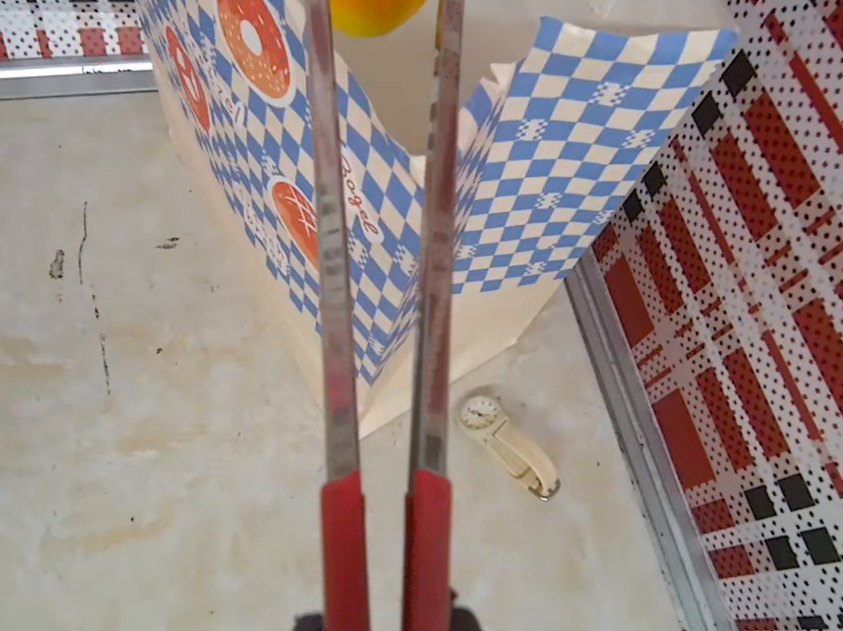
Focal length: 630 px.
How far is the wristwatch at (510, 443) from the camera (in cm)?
39.1
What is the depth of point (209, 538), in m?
0.384
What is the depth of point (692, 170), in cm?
44.0
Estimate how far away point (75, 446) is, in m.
0.394
